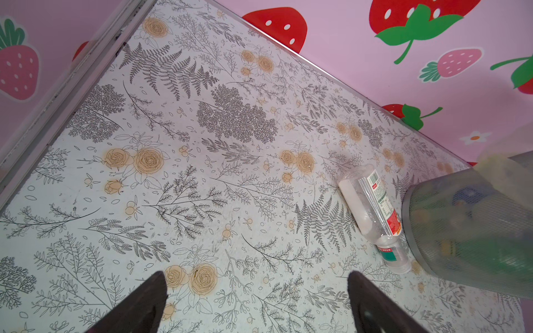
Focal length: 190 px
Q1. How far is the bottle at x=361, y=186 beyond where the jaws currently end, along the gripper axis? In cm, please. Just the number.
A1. 22.2

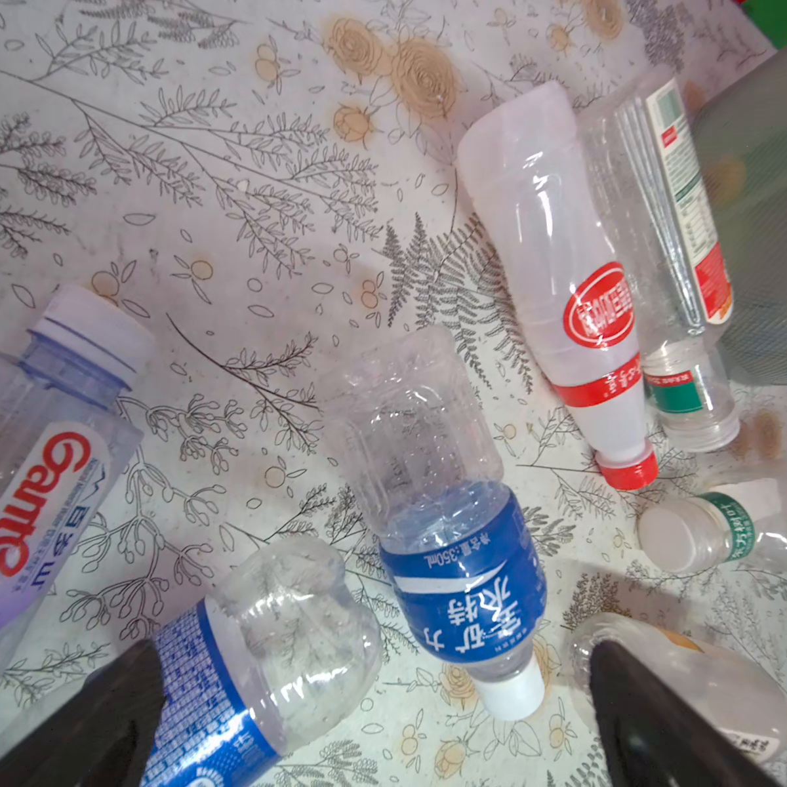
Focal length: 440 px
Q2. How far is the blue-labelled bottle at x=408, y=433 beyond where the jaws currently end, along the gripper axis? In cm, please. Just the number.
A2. 13.7

